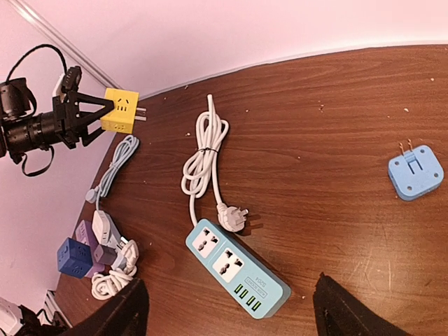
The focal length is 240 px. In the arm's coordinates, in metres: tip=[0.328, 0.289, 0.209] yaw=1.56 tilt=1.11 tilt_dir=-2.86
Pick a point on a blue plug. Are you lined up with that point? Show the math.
Blue plug: at (414, 173)
Spot straight below the gripper: (318, 299)
Gap right in the picture ≈ 0.149 m
Gap up in the picture ≈ 0.110 m
Picture right, in the arm's axes = (cos(yaw), sin(yaw)) = (cos(1.56), sin(1.56)) = (0.011, 1.000)
Picture up, in the arm's axes = (-sin(yaw), cos(yaw)) = (-1.000, 0.011)
Move = gap right × picture right + gap up × picture up = 0.149 × (0.011, 1.000) + 0.110 × (-1.000, 0.011) = (-0.108, 0.150) m
Target = tip + move = (0.328, 0.289) + (-0.108, 0.150) = (0.220, 0.439) m
Length of the move = √((-0.108)² + 0.150²) = 0.185 m
Lined up (within 0.02 m)? 0.185 ≥ 0.02, so no
